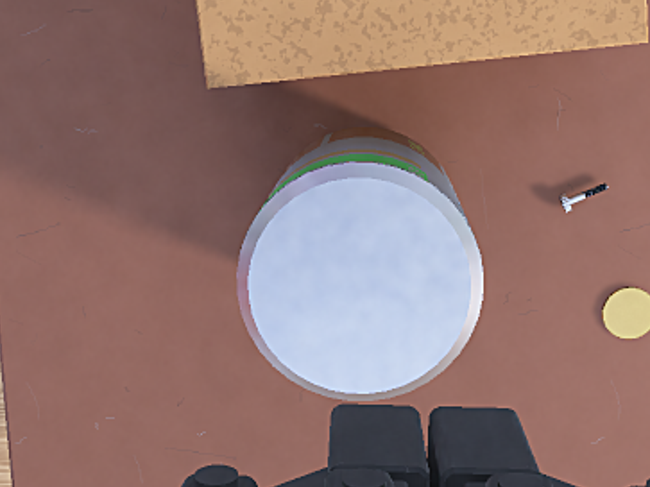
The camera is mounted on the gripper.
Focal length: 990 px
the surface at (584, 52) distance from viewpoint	379 millimetres
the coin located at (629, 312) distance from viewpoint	399 millimetres
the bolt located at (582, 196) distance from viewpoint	386 millimetres
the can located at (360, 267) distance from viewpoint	290 millimetres
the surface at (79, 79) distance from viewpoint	393 millimetres
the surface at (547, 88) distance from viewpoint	383 millimetres
